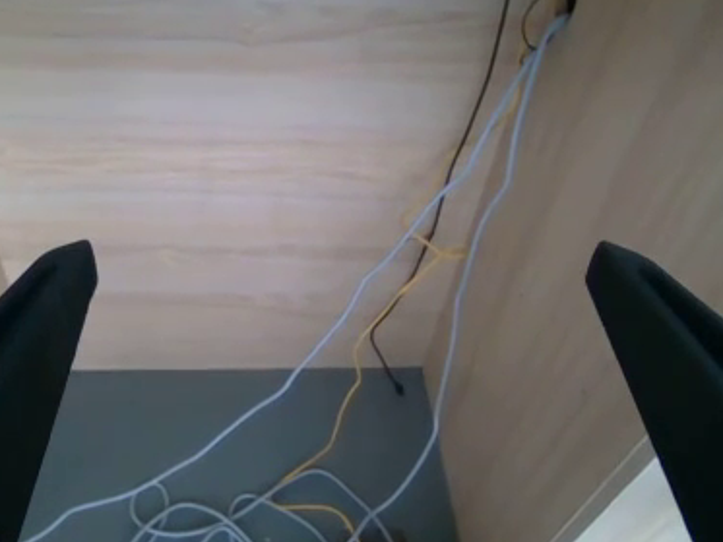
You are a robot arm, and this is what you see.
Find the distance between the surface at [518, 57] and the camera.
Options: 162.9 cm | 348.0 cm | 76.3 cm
76.3 cm

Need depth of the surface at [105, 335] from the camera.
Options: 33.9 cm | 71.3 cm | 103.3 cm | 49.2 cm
103.3 cm

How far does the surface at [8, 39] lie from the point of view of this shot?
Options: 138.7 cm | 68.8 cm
68.8 cm

